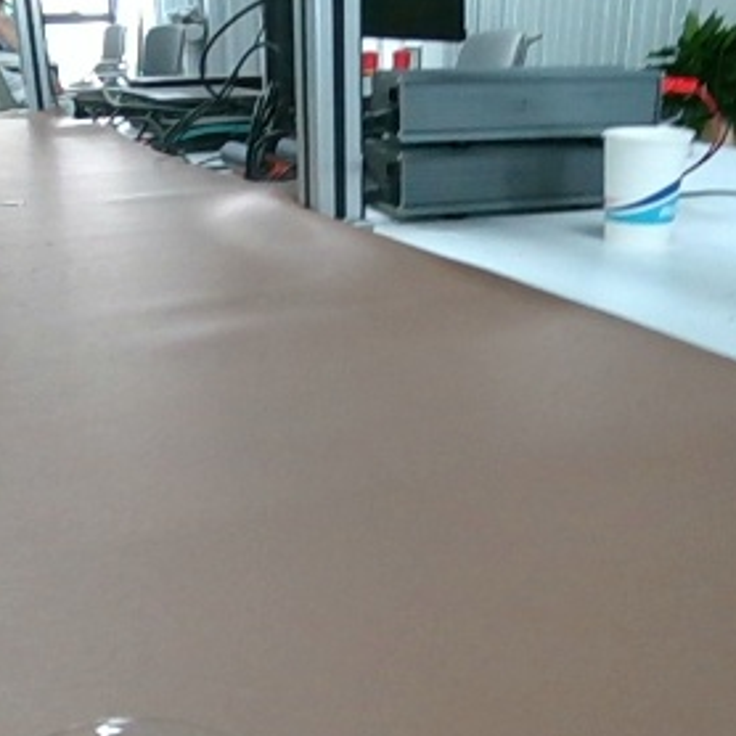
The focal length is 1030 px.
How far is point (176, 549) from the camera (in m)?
0.35
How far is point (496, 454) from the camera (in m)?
0.41
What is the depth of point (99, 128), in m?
1.54
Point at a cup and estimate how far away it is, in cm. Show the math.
Location: (644, 160)
Edge pixels: (648, 125), (648, 244)
Apparent span = 244 - 125 = 119 px
True span ≈ 9.1 cm
Distance from the camera = focal length × true span / apparent span = 1030 × 9.1 / 119 = 78.8 cm
